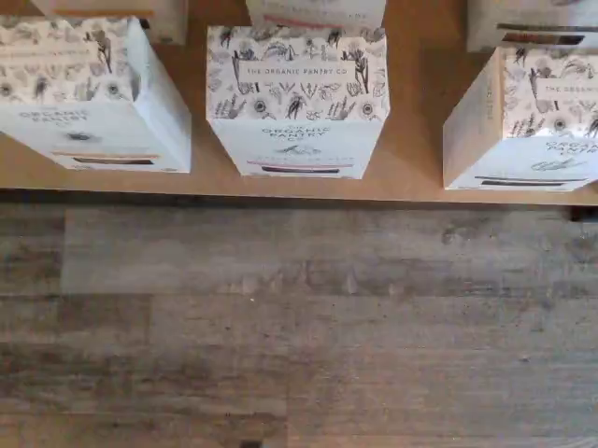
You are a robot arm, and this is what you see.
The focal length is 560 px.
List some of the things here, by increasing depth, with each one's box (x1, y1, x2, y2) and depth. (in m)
white patterned box: [444, 48, 598, 191], 0.365 m
white patterned box: [0, 17, 191, 173], 0.372 m
white patterned box: [206, 27, 391, 178], 0.372 m
white patterned box: [467, 0, 598, 51], 0.502 m

